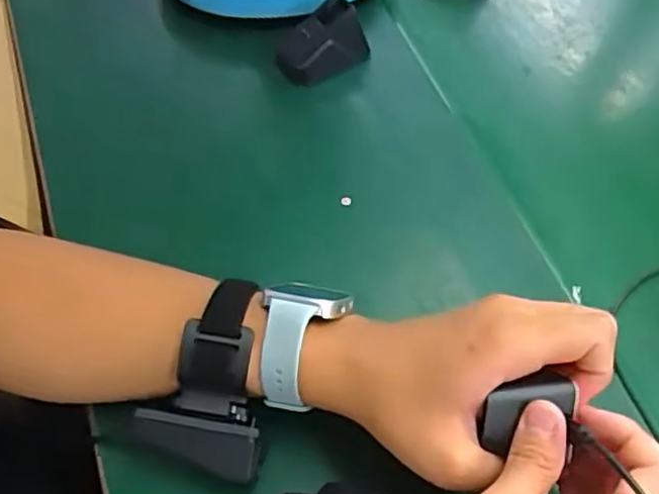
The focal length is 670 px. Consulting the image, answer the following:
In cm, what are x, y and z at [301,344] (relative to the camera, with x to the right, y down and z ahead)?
(-1.4, 5.0, 33.9)

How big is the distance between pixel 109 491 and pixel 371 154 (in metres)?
0.281

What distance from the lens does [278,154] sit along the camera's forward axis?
0.503 metres

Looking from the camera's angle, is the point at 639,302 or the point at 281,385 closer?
the point at 281,385

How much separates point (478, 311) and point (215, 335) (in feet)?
0.426

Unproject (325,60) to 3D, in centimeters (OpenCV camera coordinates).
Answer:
(-0.2, -14.1, 53.0)

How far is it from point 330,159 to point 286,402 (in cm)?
19.9

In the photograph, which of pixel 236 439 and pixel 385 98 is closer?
pixel 236 439

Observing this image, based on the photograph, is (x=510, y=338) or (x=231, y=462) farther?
(x=231, y=462)

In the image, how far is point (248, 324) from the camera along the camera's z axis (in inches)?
13.65

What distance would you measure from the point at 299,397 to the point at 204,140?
0.256 meters

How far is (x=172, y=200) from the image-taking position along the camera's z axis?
0.508m

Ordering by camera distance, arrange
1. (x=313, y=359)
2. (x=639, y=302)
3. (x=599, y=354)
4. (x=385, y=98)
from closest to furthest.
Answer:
(x=599, y=354), (x=313, y=359), (x=639, y=302), (x=385, y=98)

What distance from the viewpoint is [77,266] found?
37.6 centimetres

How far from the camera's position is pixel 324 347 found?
339mm

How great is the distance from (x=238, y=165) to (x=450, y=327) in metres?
0.253

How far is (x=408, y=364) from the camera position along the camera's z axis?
1.028 ft

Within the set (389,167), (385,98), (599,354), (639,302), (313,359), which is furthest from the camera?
(385,98)

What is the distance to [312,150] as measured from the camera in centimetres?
49.4

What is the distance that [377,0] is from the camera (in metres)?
0.592

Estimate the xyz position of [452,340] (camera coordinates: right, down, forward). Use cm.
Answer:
(5.6, 4.3, 30.5)

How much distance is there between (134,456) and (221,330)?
0.312 feet

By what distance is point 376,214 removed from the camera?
0.466 m
